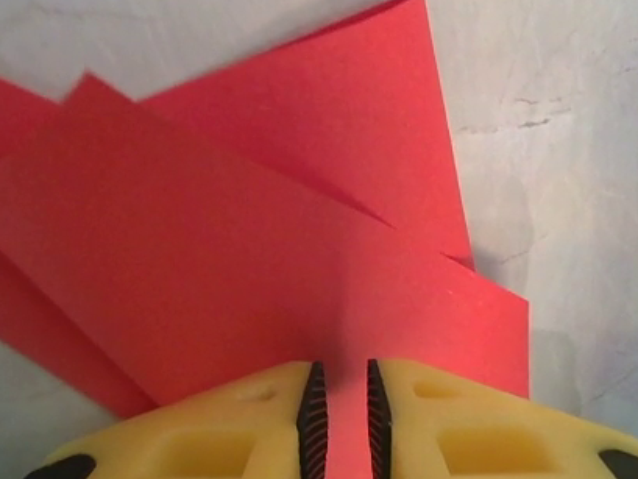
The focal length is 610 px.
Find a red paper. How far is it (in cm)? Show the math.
Location: (209, 270)
Edges: (158, 401), (312, 191)
Apparent size = sqrt((312 - 158)**2 + (401 - 191)**2) = 260 px
True size ~ 3.3 cm
Depth = focal length * true size / apparent size = 610 * 3.3 / 260 = 7.7 cm
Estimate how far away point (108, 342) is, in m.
0.069
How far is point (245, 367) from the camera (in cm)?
8.2
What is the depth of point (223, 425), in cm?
6.9
